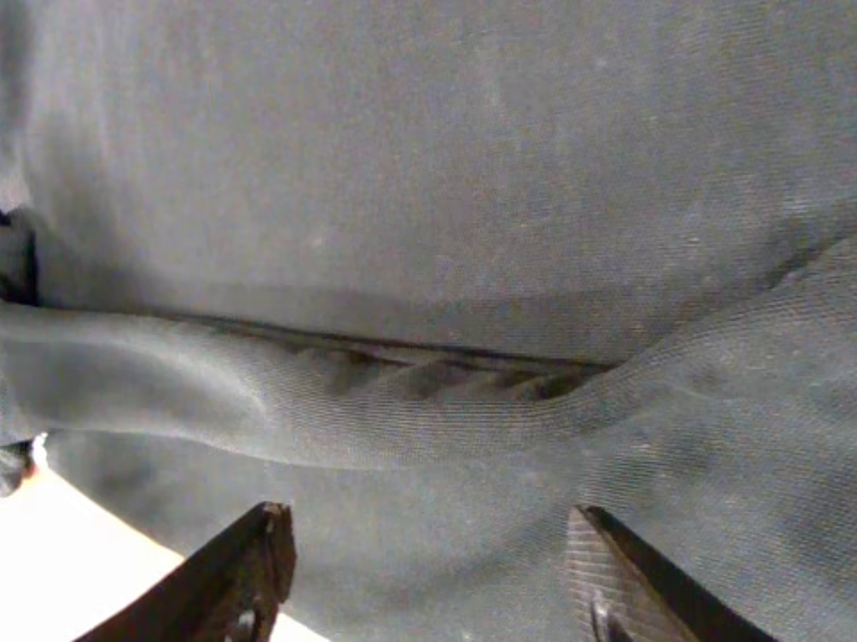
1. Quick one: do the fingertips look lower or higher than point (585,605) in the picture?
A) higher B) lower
A) higher
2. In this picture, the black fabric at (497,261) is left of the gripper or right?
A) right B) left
A) right
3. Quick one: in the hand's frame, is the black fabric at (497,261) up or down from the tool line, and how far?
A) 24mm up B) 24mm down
A) 24mm up
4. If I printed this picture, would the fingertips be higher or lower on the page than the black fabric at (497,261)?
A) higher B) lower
B) lower
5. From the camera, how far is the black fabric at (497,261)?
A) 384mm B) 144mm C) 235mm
B) 144mm
